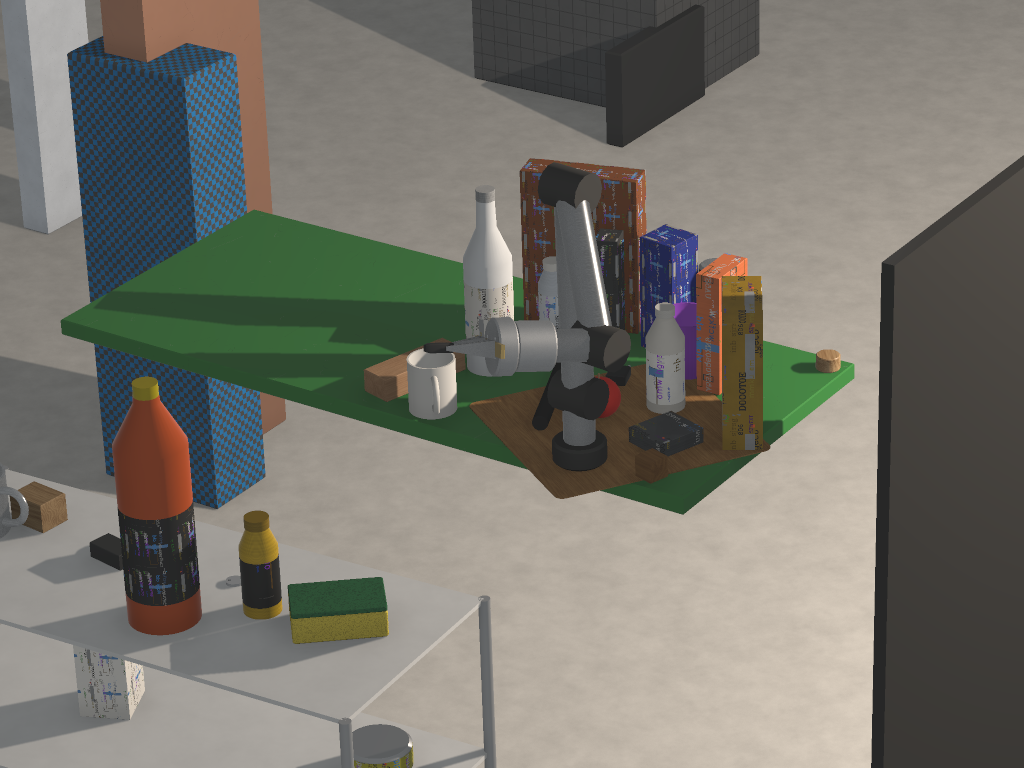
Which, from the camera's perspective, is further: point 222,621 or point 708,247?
point 708,247

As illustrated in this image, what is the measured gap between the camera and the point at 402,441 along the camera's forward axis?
6.803 metres

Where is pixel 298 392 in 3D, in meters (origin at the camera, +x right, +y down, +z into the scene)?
(-0.331, 0.013, 5.355)

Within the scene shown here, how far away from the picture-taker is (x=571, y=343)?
15.766 feet

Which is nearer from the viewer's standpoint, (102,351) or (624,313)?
(624,313)

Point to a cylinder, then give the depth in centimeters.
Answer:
[828,361], 533.2 centimeters

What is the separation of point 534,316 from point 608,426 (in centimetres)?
38.8

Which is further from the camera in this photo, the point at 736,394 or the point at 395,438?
the point at 395,438

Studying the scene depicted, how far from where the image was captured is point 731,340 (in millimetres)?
5039

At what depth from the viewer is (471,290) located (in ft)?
17.429

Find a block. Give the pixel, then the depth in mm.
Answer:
(651, 465), 5023 mm

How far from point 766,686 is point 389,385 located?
1.047 metres

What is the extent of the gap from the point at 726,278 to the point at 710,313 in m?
0.083

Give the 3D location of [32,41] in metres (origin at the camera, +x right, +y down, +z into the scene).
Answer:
(-1.048, -0.749, 7.543)

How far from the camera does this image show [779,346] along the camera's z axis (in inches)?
213.84

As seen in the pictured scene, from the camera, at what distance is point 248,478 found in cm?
663.3

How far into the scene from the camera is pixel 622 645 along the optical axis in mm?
6085

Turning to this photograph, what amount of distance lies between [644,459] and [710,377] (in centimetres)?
29.5

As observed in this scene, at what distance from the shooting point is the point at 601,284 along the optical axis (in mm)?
4850
